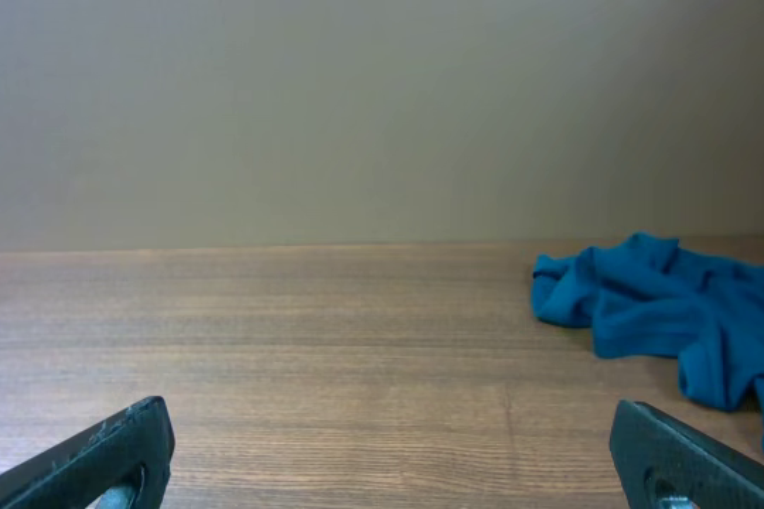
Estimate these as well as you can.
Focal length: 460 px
1. Would the gripper have to move left or right to meet the bright blue garment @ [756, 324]? Reply in plain English.
Compared with the jaws, the bright blue garment is off to the right.
2. Robot self-check: advance 210 millimetres in gripper direction; still short of the bright blue garment? Write 1 for yes and 0 for no.
1
